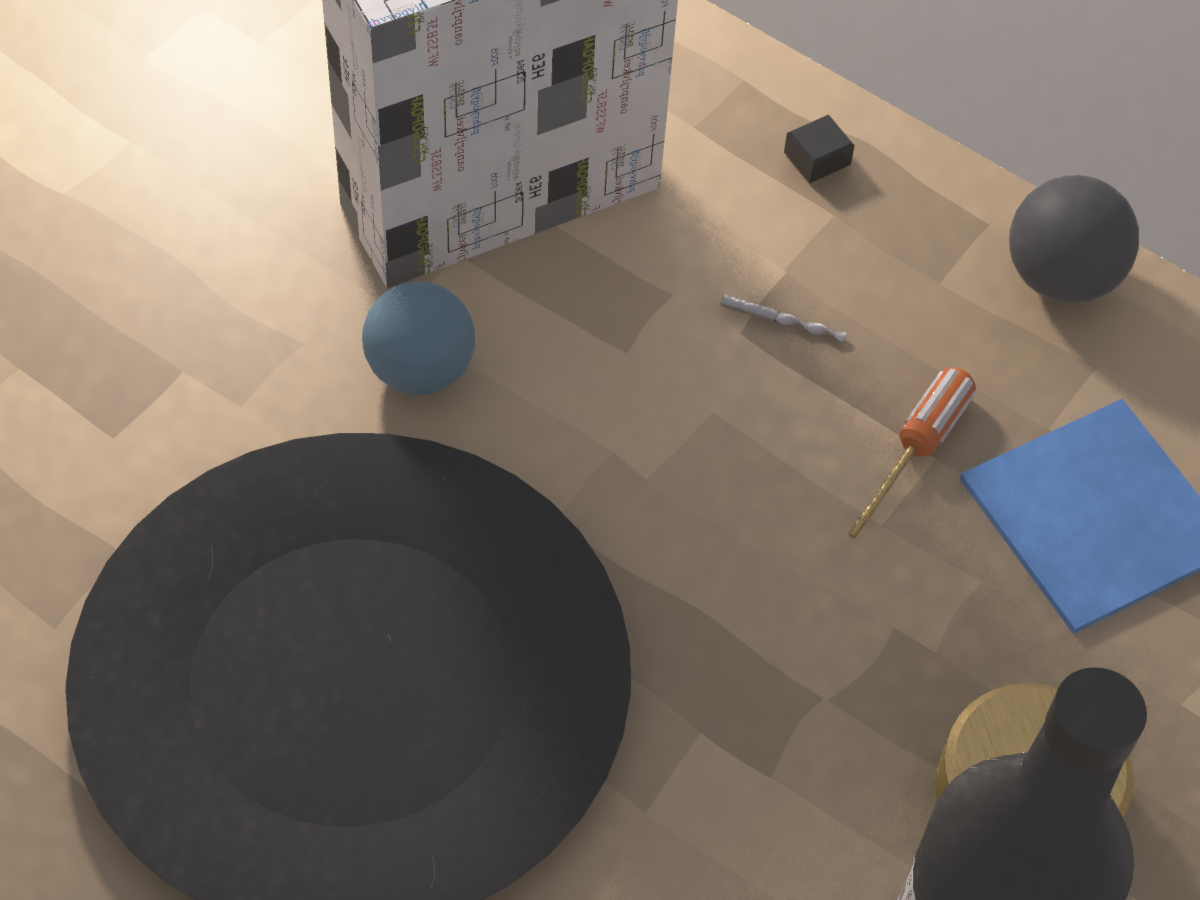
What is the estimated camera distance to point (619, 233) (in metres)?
1.22

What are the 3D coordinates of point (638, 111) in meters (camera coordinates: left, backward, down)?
(-0.020, -1.176, -0.174)

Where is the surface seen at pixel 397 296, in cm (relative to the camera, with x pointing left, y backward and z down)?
(10.0, -112.7, -7.6)

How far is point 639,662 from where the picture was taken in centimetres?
108.3

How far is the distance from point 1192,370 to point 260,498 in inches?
19.08

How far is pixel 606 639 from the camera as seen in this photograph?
1074 mm

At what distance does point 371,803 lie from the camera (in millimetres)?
1034

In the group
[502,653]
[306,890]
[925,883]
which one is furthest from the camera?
[502,653]

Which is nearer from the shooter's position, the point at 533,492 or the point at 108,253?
the point at 533,492

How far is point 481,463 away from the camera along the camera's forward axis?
1123 millimetres

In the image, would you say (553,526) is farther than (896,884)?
Yes

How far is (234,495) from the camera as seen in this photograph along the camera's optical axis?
1.11 m

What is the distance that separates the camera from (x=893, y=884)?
1.03 metres

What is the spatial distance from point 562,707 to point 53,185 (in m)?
0.42

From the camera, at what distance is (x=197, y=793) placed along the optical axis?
40.49 inches

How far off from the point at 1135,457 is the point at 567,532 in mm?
292

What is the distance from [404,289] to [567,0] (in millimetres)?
164
